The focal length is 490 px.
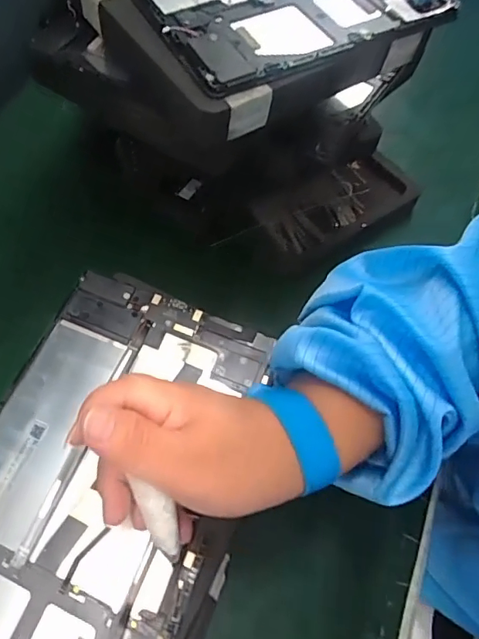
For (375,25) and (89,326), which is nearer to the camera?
(375,25)

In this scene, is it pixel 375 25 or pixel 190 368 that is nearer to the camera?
pixel 375 25

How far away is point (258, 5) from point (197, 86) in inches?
2.78

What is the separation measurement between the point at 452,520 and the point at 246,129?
276 millimetres

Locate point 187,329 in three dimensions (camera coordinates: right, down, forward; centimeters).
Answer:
(-4.1, 0.7, 32.7)

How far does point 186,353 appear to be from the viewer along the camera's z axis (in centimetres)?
32.1

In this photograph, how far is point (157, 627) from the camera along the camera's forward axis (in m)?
0.244

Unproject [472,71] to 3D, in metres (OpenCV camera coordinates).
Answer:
(0.338, -0.380, 0.820)

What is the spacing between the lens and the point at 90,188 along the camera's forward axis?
414mm

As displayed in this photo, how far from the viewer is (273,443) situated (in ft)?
0.745

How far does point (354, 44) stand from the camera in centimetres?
26.1

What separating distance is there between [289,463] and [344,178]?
0.312m

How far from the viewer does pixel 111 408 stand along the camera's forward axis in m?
0.208

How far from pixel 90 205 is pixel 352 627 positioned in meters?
0.371

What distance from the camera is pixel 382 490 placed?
25.3cm

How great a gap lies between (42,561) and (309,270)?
0.295 meters

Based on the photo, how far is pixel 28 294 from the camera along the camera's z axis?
46.2 cm

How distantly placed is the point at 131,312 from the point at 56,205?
0.174 meters

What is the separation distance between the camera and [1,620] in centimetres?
23.1

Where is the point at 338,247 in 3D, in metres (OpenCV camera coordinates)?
(0.075, -0.060, 0.431)
